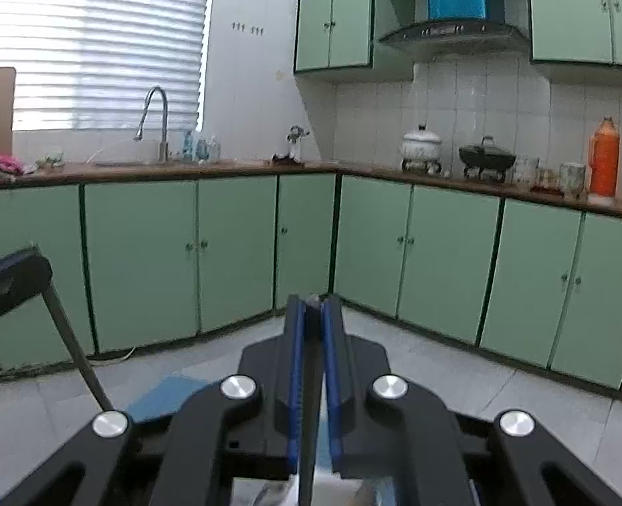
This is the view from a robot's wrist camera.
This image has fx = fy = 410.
Say the depth of the point at (0, 448).
[A] 3.01m
[B] 1.65m
[C] 0.50m
[D] 0.91m
D

Say the depth of the point at (373, 338).
[A] 1.98m
[B] 3.97m
[C] 1.40m
[D] 2.81m
A

Say the depth of the point at (222, 241).
[A] 0.89m
[B] 1.78m
[C] 3.55m
[D] 7.11m
B

Say the depth of the point at (437, 372).
[A] 15.00m
[B] 3.47m
[C] 1.67m
[D] 7.21m
C

Say the depth of the point at (217, 1).
[A] 1.98m
[B] 0.93m
A

